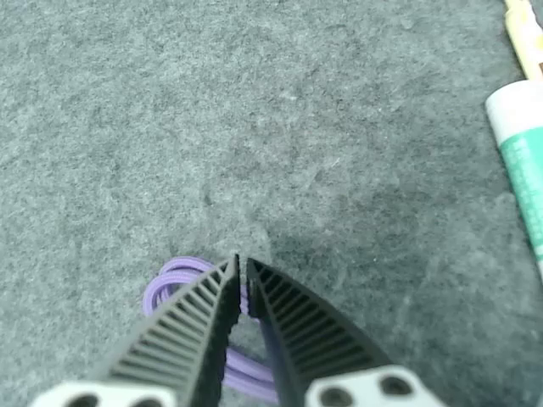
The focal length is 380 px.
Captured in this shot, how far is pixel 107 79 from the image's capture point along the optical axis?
0.678 feet

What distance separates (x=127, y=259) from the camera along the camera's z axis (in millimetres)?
170

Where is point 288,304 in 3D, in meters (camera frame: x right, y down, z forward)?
(0.005, 0.028, 0.107)

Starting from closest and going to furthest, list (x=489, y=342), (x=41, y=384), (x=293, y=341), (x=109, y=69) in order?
1. (x=293, y=341)
2. (x=489, y=342)
3. (x=41, y=384)
4. (x=109, y=69)

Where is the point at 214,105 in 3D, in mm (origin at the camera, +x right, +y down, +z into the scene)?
(-28, -49, 190)

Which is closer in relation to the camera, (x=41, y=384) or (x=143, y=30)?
(x=41, y=384)

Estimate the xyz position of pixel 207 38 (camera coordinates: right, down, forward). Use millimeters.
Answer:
(-33, -89, 205)

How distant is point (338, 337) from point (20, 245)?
0.162 m

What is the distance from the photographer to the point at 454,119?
0.167 m

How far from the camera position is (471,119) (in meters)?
0.166

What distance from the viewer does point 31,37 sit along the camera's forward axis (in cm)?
22.8

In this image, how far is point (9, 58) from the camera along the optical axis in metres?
0.224

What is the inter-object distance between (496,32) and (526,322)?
0.130 m

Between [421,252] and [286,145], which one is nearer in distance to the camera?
[421,252]

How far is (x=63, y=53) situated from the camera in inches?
8.62

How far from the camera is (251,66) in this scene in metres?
0.195

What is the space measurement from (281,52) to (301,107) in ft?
0.114

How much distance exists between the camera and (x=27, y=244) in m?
0.181

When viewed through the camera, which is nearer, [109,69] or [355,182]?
[355,182]

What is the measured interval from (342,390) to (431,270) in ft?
0.299

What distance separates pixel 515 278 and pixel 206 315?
11.5cm

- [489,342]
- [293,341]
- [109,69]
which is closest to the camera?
[293,341]

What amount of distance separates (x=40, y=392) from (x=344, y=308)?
0.129 m
